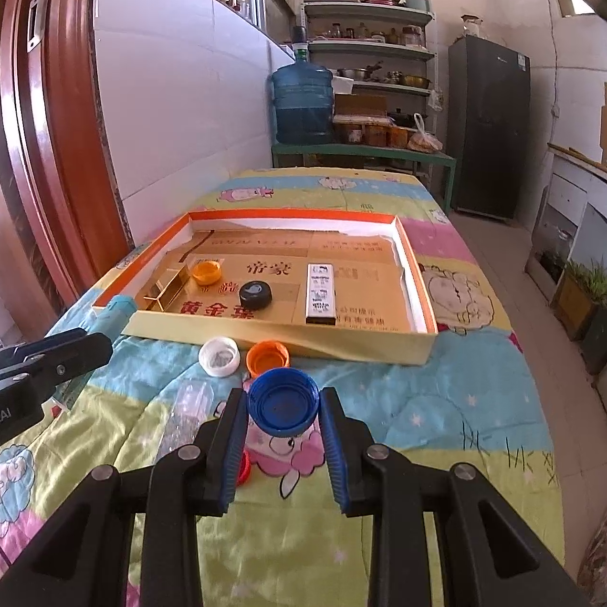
Operator: With y measured downward from the top of the image, whose center has the higher y number, the blue bottle cap at (283, 397) or the black cap at (254, 294)?
A) the black cap
B) the blue bottle cap
Robot: B
Operator: Scanning this photo from bottom to top, which do you reach first, the black cap at (254, 294) or the blue bottle cap at (283, 397)?
A) the blue bottle cap
B) the black cap
Robot: A
Operator: Suppose scene points in front of the lens get negative z values. Which object's z is the maximum of the two, the blue bottle cap at (283, 397) or the black cap at (254, 294)?
A) the black cap
B) the blue bottle cap
Robot: B
